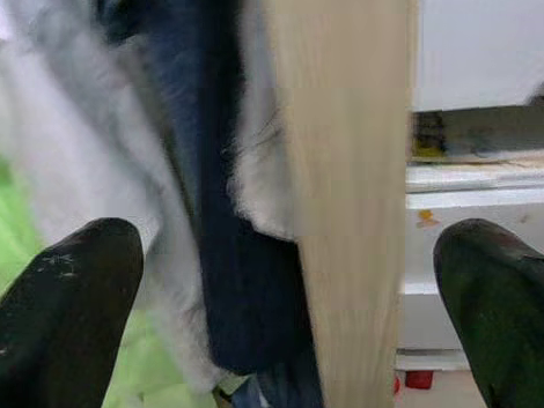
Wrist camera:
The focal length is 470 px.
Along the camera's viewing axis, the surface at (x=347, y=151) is 0.187 m out.
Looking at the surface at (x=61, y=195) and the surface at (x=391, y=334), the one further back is the surface at (x=61, y=195).
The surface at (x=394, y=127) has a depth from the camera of 0.179 m.
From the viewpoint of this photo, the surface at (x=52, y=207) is 0.337 m away.
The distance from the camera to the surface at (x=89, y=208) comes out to 0.336 m.
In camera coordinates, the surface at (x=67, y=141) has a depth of 0.323 m.
